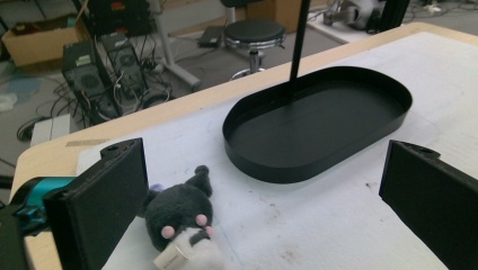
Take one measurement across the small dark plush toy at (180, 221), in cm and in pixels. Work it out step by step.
Physical size ≈ 5.7 cm
Endpoints: (146, 226), (212, 217)
Size in pixels = √((212 - 146)² + (226 - 217)²) = 67 px
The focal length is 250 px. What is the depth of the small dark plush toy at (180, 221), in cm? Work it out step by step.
Depth = focal length · physical size / size in pixels = 250 · 5.7 / 67 = 21.3 cm
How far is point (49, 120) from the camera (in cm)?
126.6
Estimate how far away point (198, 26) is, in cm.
245.5
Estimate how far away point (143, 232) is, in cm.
25.4
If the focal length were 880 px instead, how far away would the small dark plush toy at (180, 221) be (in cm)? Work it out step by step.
Depth = focal length · physical size / size in pixels = 880 · 5.7 / 67 = 74.9 cm
